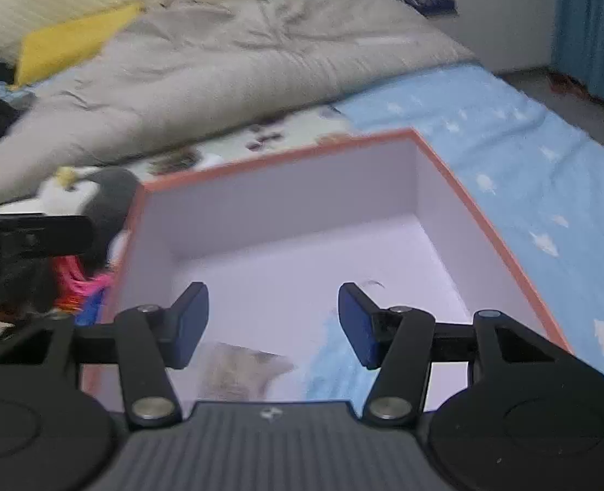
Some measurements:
Does point (x=212, y=23) appear closer to the camera than point (x=574, y=263) in this picture?
Options: No | Yes
No

Please determine how far apart point (x=403, y=255) and point (x=384, y=241) are.
Options: 11 cm | 6 cm | 3 cm
3 cm

Find the real distance, not the image one, between point (x=212, y=23) and point (x=53, y=56).
Options: 50 cm | 90 cm
90 cm

How far is point (x=294, y=32) to point (x=574, y=263)?
Options: 39 cm | 128 cm | 58 cm | 86 cm
86 cm

Depth estimate for point (x=384, y=241), please.
Options: 46 cm | 28 cm
46 cm

